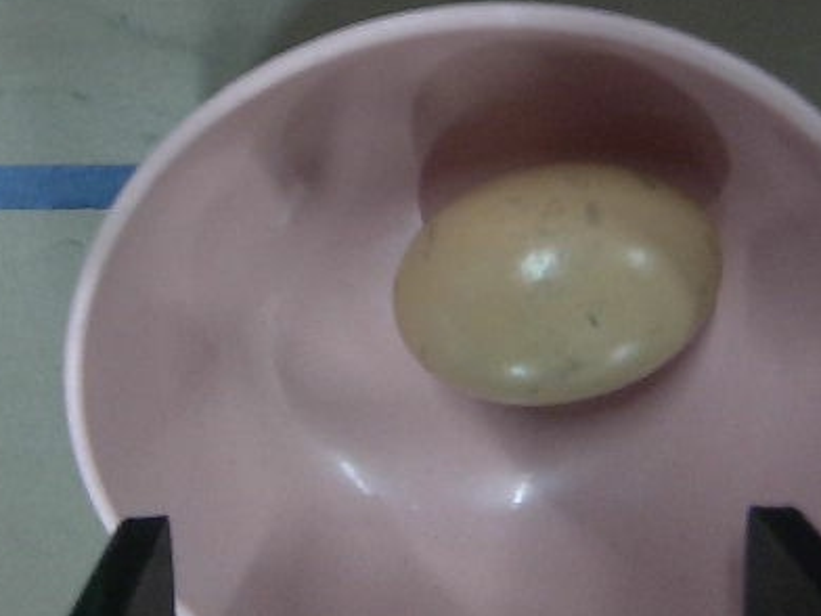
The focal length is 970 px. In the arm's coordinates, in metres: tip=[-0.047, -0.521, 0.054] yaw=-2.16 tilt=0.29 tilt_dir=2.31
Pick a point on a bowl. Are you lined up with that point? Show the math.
Bowl: at (223, 376)
Spot straight below the gripper: (450, 371)
Error right in the picture ≈ -0.045 m
Error up in the picture ≈ 0.006 m
Picture right, in the arm's axes = (cos(yaw), sin(yaw)) = (cos(-2.16), sin(-2.16)) = (-0.556, -0.831)
Picture up, in the arm's axes = (-sin(yaw), cos(yaw)) = (0.831, -0.556)
Move = error right × picture right + error up × picture up = -0.045 × (-0.556, -0.831) + 0.006 × (0.831, -0.556) = (0.030, 0.034) m
Target = tip + move = (-0.047, -0.521) + (0.030, 0.034) = (-0.017, -0.487) m
Length of the move = √(0.030² + 0.034²) = 0.045 m
Lined up (within 0.02 m)? 0.045 ≥ 0.02, so no
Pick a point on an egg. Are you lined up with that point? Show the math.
Egg: at (558, 283)
Spot straight below the gripper: (450, 371)
Error right in the picture ≈ 0.019 m
Error up in the picture ≈ 0.035 m
Picture right, in the arm's axes = (cos(yaw), sin(yaw)) = (cos(-2.16), sin(-2.16)) = (-0.556, -0.831)
Picture up, in the arm's axes = (-sin(yaw), cos(yaw)) = (0.831, -0.556)
Move = error right × picture right + error up × picture up = 0.019 × (-0.556, -0.831) + 0.035 × (0.831, -0.556) = (0.019, -0.035) m
Target = tip + move = (-0.047, -0.521) + (0.019, -0.035) = (-0.028, -0.556) m
Length of the move = √(0.019² + (-0.035)²) = 0.040 m
Lined up (within 0.02 m)? 0.040 ≥ 0.02, so no
